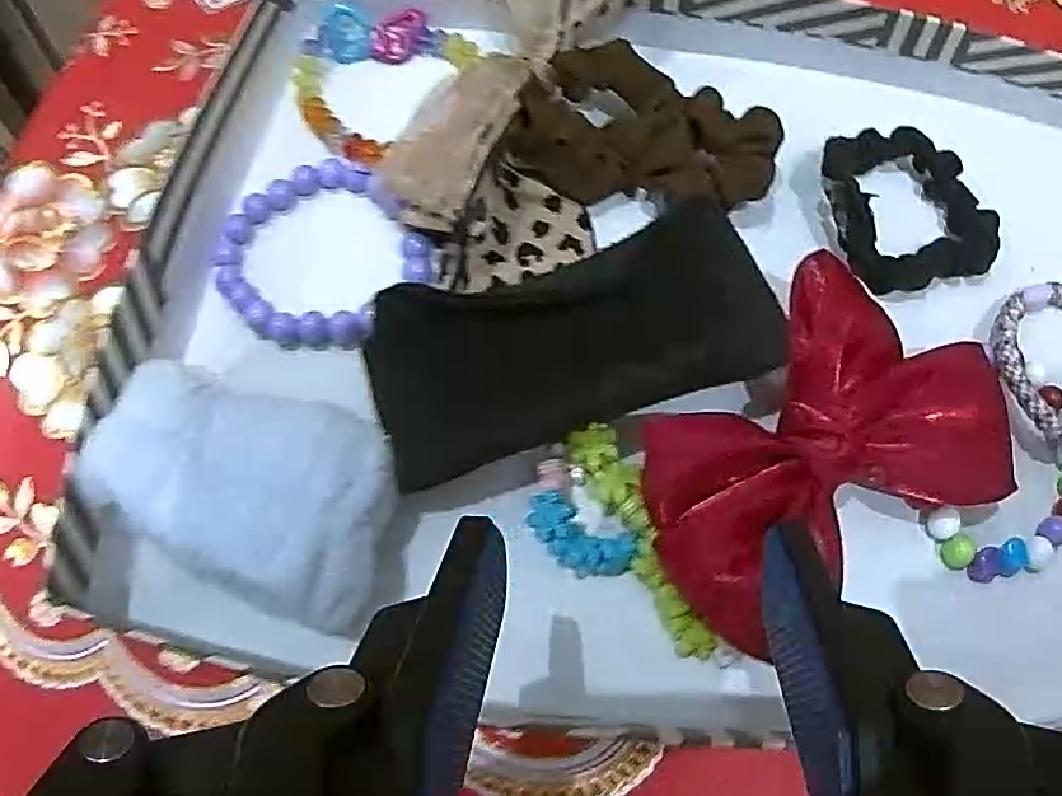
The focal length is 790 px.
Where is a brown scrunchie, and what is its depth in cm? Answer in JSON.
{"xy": [677, 144], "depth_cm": 22.7}
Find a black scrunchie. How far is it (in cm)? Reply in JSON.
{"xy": [967, 247], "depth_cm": 23.6}
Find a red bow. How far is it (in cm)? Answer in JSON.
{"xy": [875, 418], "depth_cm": 19.1}
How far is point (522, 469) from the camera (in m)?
0.207
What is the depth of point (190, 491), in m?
0.160
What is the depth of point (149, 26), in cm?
26.1
